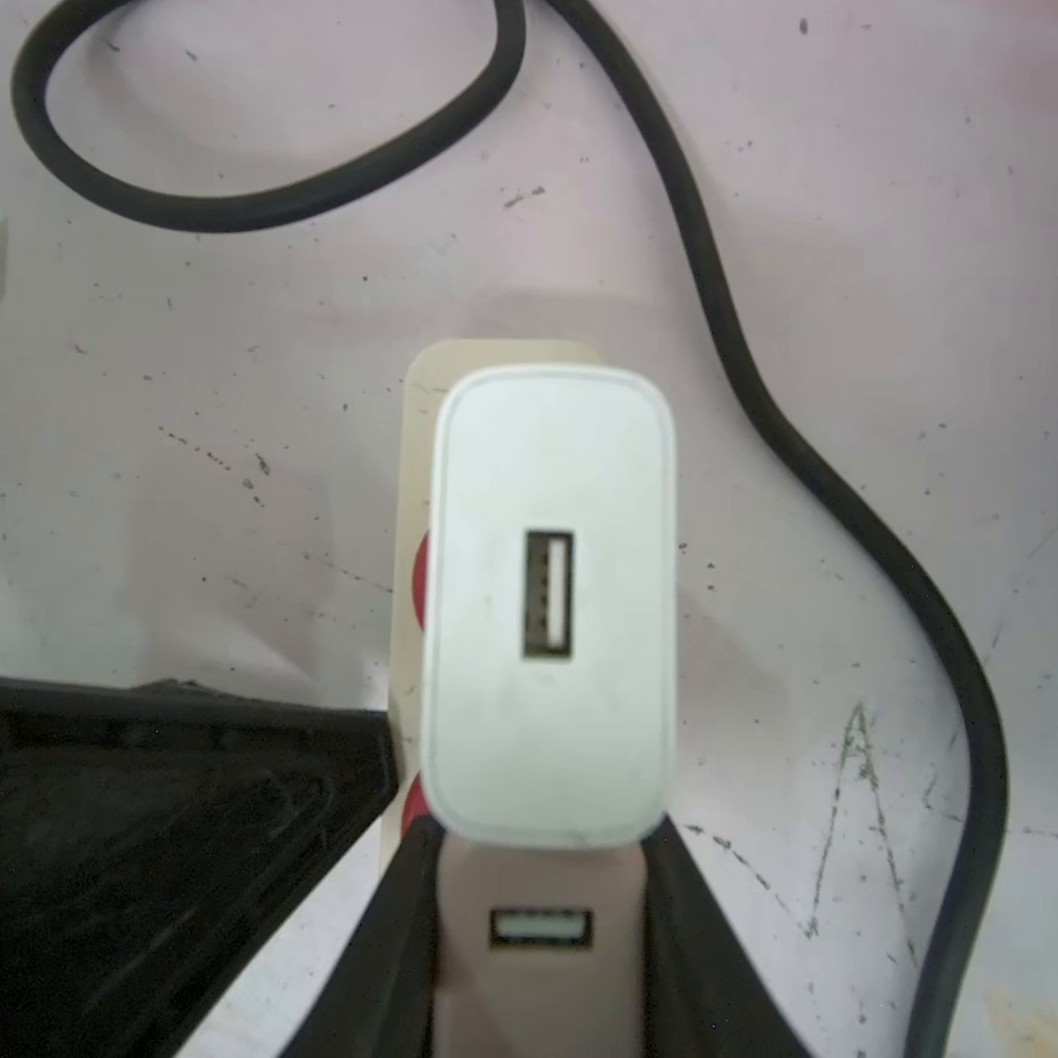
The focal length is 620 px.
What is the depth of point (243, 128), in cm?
17.0
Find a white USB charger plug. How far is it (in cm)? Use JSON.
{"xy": [549, 603], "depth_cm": 6.7}
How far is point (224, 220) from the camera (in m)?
0.132
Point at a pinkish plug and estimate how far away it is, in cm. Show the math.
Location: (540, 886)
Opposite edges: (438, 945), (642, 950)
Size in the image = sqrt((642 - 438)**2 + (950 - 945)**2) = 204 px
Actual size ~ 2.4 cm
Distance from the camera = focal length * actual size / size in the image = 620 * 2.4 / 204 = 7.3 cm
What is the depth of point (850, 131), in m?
0.162
